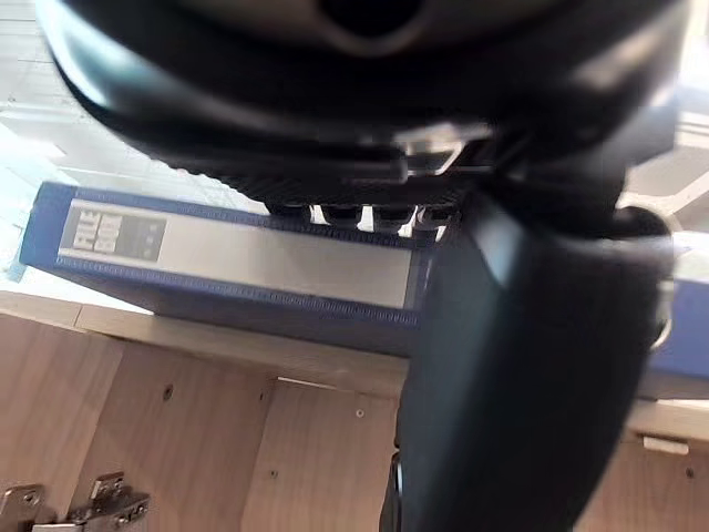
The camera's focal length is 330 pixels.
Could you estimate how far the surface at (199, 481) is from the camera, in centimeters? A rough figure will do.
Its depth is about 31 cm.
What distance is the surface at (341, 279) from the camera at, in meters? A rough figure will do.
0.12 m.
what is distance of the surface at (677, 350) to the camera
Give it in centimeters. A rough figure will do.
I'd estimate 11 cm.
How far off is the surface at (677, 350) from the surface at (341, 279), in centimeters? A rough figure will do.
About 12 cm, straight-line.
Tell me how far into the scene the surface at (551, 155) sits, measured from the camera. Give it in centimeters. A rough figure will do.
5 cm.
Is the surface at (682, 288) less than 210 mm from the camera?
yes
